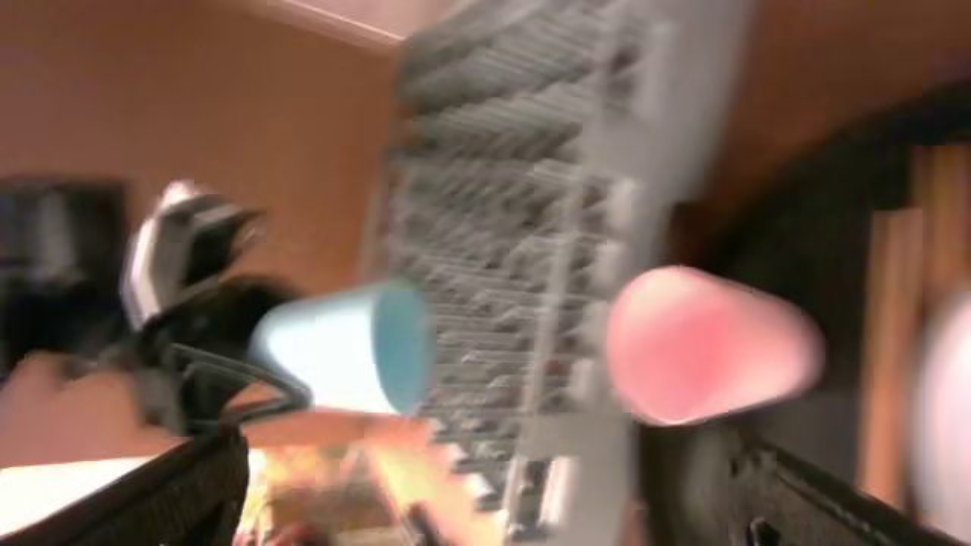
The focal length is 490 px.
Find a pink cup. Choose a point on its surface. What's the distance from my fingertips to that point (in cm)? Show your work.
Where the fingertips would meet: pixel (480, 452), depth ≈ 9.5 cm
Pink cup: pixel (713, 346), depth ≈ 22.8 cm
Forward = object depth - fingertip depth = 22.8 - 9.5 = 13.3 cm
Right of the fingertips ≈ 10.8 cm
Down from the fingertips ≈ 0.0 cm
Straight-line distance = √(forward² + right² + down²) = √(13.3² + 10.8² + 0.0²) = 17.1 cm
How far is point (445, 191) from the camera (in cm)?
66.2
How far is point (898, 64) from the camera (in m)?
0.242
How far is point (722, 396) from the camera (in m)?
0.218
